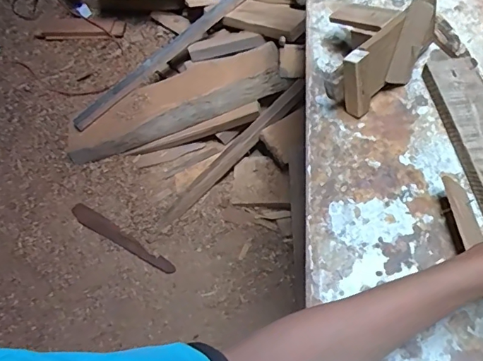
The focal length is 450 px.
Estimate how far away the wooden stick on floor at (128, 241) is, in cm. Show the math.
Endpoints: (72, 208), (175, 268)
True span ≈ 34.3 cm
Span in the image = √((175 - 72)² + (268 - 208)²) = 119 px
Distance = focal length × true span / span in the image = 450 × 34.3 / 119 = 129.7 cm
